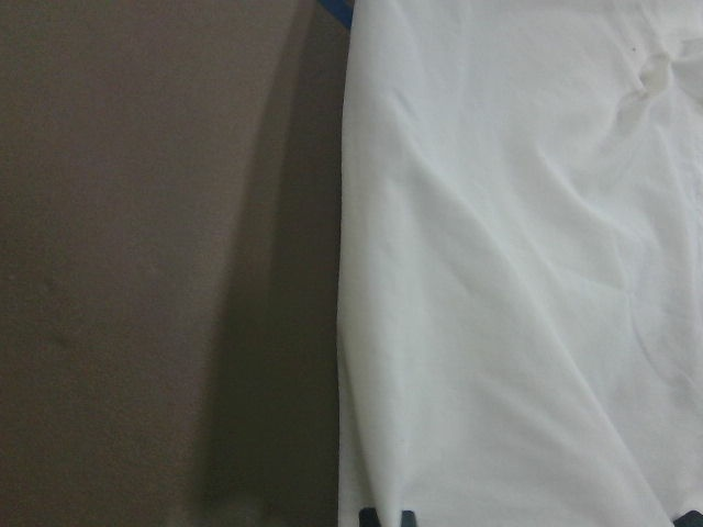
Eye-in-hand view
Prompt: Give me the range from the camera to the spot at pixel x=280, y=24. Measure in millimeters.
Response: 198 mm.

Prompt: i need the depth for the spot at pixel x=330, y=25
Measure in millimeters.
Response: 211 mm.

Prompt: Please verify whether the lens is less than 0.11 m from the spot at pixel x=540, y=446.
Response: No.

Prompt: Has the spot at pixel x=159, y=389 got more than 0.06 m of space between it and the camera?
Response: Yes.

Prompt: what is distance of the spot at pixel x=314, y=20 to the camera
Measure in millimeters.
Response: 207 mm.

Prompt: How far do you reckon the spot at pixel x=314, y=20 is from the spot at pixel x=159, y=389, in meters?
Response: 0.153 m.

